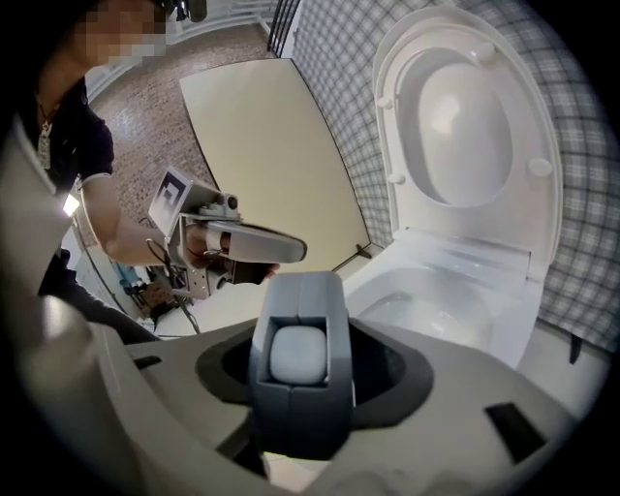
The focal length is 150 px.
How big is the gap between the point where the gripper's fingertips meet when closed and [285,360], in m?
0.048

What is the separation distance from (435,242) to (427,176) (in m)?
0.162

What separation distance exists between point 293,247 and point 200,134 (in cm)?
110.7

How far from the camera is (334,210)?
3.589 feet

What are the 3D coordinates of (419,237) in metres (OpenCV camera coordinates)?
(0.282, -0.019, 0.322)

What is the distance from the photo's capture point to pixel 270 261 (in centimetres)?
14.3

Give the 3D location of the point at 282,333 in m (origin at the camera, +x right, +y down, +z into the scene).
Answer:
(-0.015, 0.047, 0.069)

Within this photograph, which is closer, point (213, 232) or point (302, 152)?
point (213, 232)

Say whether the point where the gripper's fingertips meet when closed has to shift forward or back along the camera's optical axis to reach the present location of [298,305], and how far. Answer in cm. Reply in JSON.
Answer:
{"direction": "back", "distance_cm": 3.0}

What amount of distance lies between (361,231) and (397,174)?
0.915m

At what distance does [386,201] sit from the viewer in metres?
0.789

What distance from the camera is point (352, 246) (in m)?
1.201

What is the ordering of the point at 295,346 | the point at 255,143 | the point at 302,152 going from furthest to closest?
the point at 302,152, the point at 255,143, the point at 295,346

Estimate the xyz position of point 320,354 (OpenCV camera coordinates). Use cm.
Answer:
(0.5, 5.4, 6.2)

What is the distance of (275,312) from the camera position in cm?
7.4

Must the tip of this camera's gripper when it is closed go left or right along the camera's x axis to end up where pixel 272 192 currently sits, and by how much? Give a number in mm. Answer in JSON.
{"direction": "left", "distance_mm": 241}

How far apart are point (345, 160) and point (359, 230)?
1.886 feet

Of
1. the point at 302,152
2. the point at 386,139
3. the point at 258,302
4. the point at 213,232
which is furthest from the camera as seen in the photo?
the point at 258,302

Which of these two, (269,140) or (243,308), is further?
(243,308)

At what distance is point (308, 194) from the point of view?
3.294ft

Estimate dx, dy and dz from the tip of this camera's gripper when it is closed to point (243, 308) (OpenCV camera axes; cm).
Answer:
(-50.8, 43.6, 91.1)

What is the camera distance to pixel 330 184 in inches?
41.04

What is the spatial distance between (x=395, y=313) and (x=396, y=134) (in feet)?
1.536

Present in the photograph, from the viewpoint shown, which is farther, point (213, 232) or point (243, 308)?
point (243, 308)

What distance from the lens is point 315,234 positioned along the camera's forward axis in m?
1.081

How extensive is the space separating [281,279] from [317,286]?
0.024 m

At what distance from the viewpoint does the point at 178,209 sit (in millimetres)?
112
